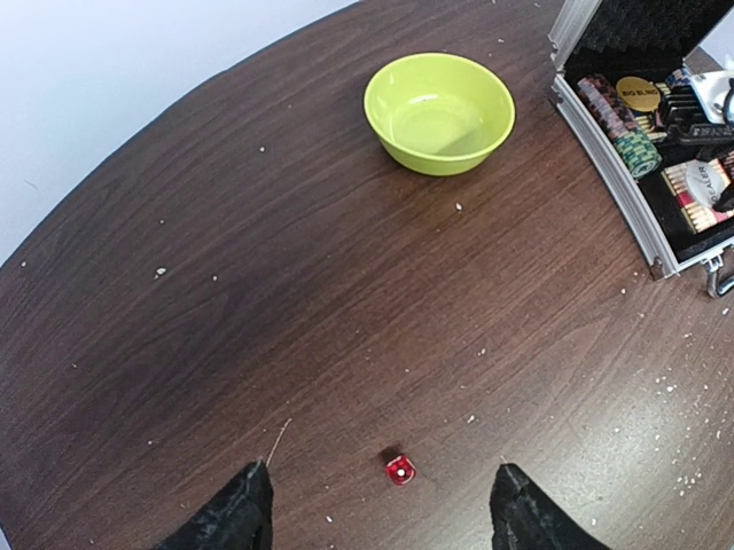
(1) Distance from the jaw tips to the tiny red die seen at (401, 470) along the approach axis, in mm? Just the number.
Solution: 102
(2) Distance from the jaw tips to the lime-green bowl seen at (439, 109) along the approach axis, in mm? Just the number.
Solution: 281
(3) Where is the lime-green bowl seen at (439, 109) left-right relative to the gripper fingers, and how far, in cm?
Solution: right 5.1
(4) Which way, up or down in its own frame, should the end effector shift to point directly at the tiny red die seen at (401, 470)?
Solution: down
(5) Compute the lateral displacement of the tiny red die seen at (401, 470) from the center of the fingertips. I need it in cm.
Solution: right 1.5
